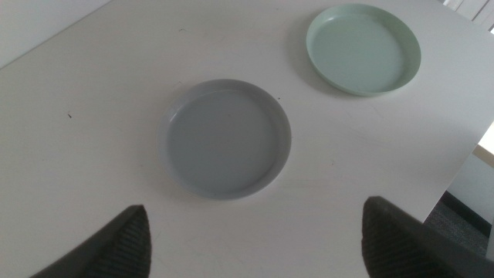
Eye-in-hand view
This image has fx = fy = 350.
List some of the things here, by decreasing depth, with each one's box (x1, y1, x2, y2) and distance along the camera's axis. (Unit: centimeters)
1. light green plate: [306, 4, 421, 96]; 61.6 cm
2. gray plate: [157, 80, 291, 199]; 51.9 cm

